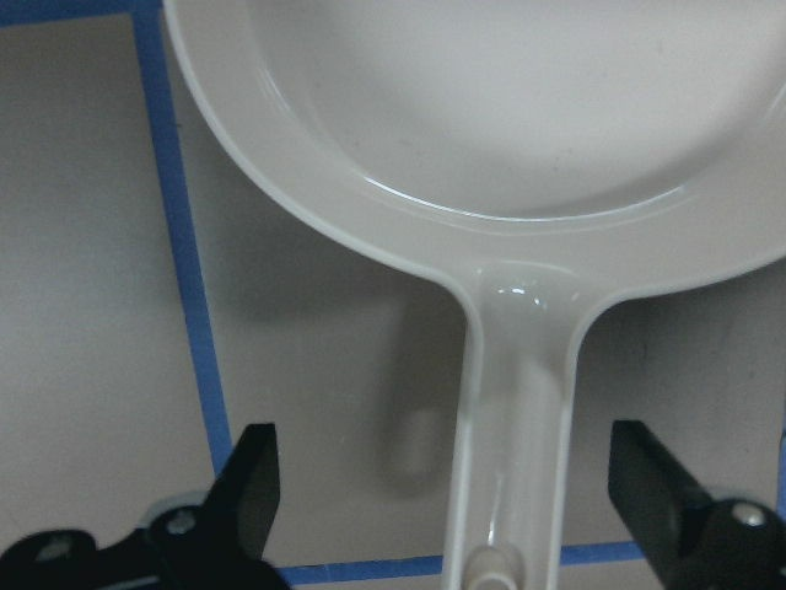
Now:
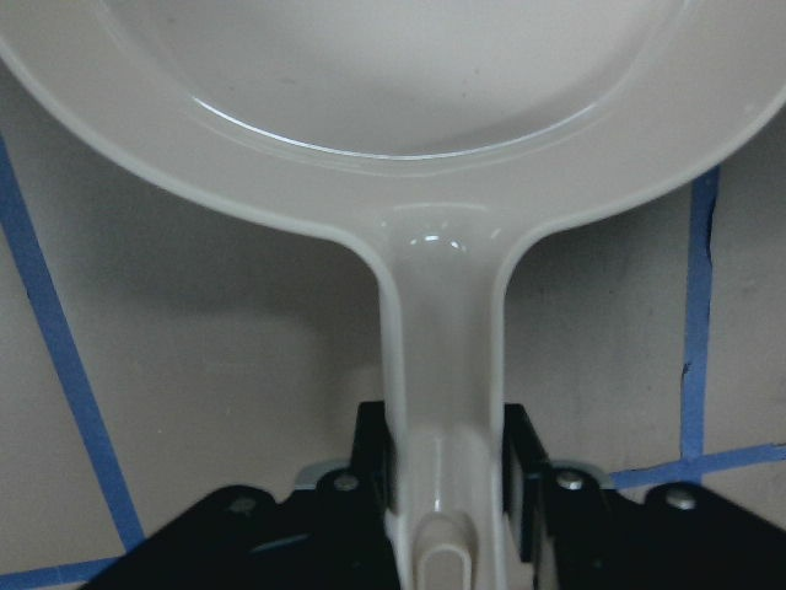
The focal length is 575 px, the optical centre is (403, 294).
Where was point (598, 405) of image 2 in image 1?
[695, 463]
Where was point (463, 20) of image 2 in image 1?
[589, 101]
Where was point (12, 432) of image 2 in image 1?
[153, 442]
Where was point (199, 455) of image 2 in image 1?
[312, 478]
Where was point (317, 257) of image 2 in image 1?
[439, 303]
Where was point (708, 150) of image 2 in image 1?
out of view
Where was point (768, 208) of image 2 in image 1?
out of view
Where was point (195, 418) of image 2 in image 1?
[313, 443]
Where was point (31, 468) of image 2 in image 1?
[163, 477]
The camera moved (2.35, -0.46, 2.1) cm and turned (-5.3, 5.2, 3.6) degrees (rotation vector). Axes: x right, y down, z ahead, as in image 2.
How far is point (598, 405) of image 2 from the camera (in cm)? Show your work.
Same point in image 1: (695, 463)
Lens distortion: small
With the camera's turn undone = (695, 463) rotated by (5.3, -5.2, -3.6) degrees = (635, 385)
Shift in x = 635 - 598 = 37 px
Pixels from centre = 635 - 403 = 232 px
Depth = (focal length * move right - pixels from centre * move ahead) / shift = (575 * 2.35 - 232 * 2.1) / 37 = (1351.25 - 487.2) / 37 = 864.05 / 37 = 23.4 cm
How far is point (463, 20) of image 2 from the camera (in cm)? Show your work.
Same point in image 1: (589, 101)
Lens distortion: small
With the camera's turn undone = (589, 101) rotated by (5.3, -5.2, -3.6) degrees = (524, 35)
Shift in x = 524 - 463 = 61 px
Pixels from centre = 524 - 403 = 121 px
Depth = (focal length * move right - pixels from centre * move ahead) / shift = (575 * 2.35 - 121 * 2.1) / 61 = (1351.25 - 254.1) / 61 = 1097.15 / 61 = 18.0 cm
